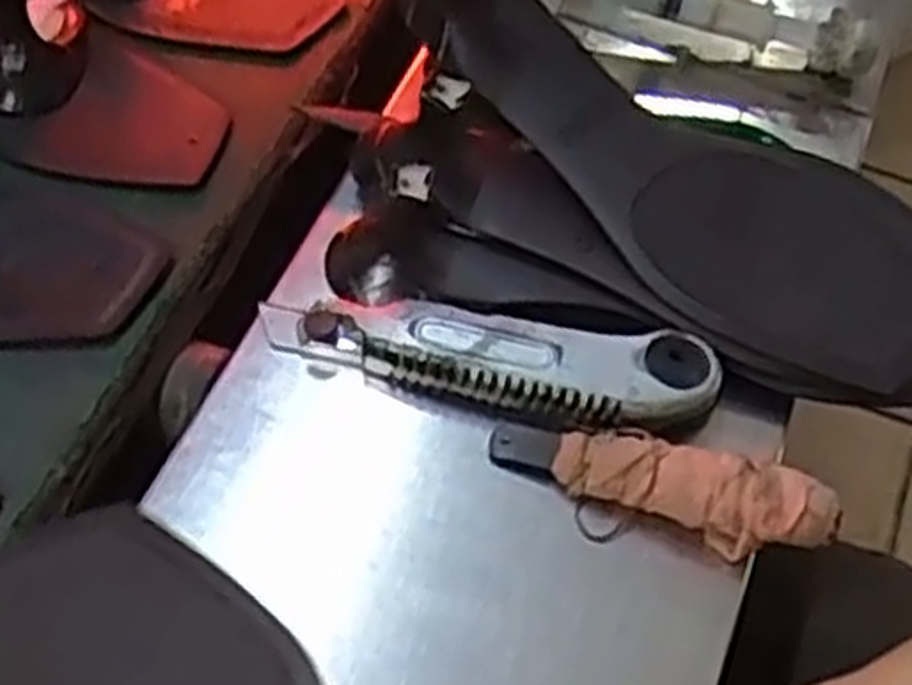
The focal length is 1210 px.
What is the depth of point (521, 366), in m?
0.418
